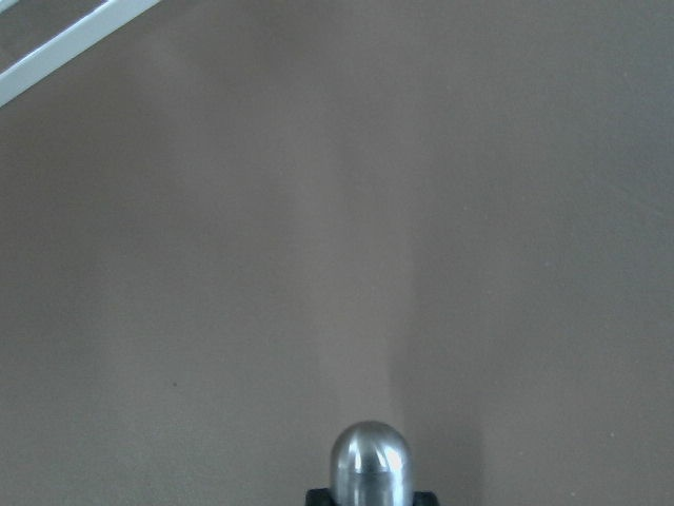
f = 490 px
Depth estimate for the spot at pixel (130, 97), please. Answer in a sentence.

Measured from the camera, the spot at pixel (130, 97) is 18.4 cm away.

How much distance separates the camera from the spot at pixel (447, 332)? Answer in a sentence.

From where the picture was taken, the spot at pixel (447, 332) is about 17.6 cm away.

What's the distance from my viewpoint to the spot at pixel (4, 334)? Answer in a sentence.

The depth of the spot at pixel (4, 334) is 19.9 cm.

How far away does the spot at pixel (392, 70) sit from the point where this was shot? Answer in a sentence.

The z-distance from the camera to the spot at pixel (392, 70) is 17.1 cm.

Has the spot at pixel (27, 241) got more than 30 cm of space between it and the camera? Reply YES or NO.

NO

the depth at the spot at pixel (77, 361)? Answer in a sentence.

The camera is separated from the spot at pixel (77, 361) by 19.5 cm.

Could you estimate how far the spot at pixel (399, 284) is from the camera? Answer in a sentence.

The spot at pixel (399, 284) lies at roughly 17.7 cm from the camera.

